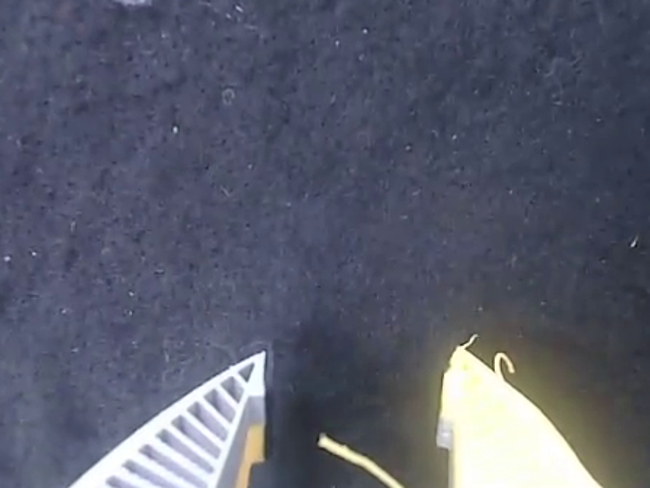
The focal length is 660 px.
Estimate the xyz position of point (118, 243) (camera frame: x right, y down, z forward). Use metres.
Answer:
(-0.045, 0.000, 0.145)

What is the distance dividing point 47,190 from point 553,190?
0.110 meters

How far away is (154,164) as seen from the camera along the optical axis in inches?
5.75

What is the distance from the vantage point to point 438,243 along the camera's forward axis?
142 mm

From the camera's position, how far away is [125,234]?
0.476ft

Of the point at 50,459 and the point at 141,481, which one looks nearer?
the point at 141,481

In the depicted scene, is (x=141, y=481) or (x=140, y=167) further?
(x=140, y=167)

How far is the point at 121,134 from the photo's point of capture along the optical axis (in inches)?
5.78

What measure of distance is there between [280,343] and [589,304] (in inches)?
2.63

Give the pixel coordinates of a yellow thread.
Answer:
(385, 478)

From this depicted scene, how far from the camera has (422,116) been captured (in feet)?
0.476

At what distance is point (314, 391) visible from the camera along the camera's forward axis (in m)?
0.140

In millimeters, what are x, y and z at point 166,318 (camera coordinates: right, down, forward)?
(-34, 16, 143)

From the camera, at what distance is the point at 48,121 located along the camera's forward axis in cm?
14.8

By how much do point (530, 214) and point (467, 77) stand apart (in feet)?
0.107

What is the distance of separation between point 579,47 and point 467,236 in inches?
1.89

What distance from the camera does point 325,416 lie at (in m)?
0.140
